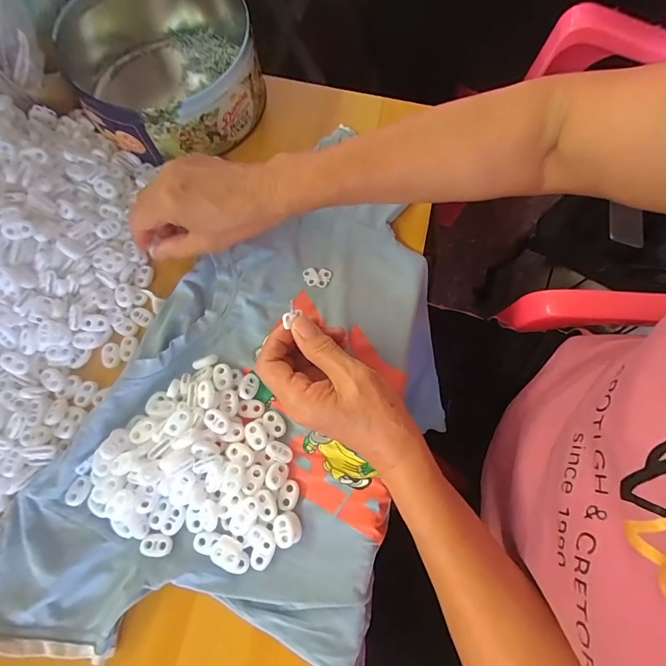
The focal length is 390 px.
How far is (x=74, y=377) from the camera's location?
1.096ft

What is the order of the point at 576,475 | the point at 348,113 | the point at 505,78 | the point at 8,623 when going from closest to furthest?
the point at 576,475 → the point at 8,623 → the point at 348,113 → the point at 505,78

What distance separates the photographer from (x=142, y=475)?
29.1cm

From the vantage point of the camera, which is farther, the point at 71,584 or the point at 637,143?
the point at 71,584

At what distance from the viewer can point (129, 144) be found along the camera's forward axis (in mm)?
388

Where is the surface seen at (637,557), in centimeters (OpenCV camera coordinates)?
(15.1, 11.1, 19.5)

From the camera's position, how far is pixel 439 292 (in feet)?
3.106

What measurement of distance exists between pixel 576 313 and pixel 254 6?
79.2 centimetres

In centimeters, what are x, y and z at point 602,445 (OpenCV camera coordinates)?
(15.7, 6.6, 23.0)

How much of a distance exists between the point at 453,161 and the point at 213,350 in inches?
9.91

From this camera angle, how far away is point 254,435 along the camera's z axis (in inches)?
12.35

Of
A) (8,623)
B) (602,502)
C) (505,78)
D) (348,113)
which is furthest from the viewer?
(505,78)

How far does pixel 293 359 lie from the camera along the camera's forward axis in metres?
0.306

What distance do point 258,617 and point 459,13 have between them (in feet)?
2.937

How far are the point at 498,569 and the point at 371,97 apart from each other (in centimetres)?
47.2

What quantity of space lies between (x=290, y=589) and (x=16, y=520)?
21.5 cm

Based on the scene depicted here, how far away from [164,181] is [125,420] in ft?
0.628

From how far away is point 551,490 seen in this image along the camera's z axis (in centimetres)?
26.9

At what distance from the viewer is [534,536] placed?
0.921 feet

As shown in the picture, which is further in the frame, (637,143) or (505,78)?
(505,78)

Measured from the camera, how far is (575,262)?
2.132ft

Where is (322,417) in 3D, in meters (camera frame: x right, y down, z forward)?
(-0.007, 0.058, 0.270)

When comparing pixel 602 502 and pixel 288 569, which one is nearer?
pixel 602 502
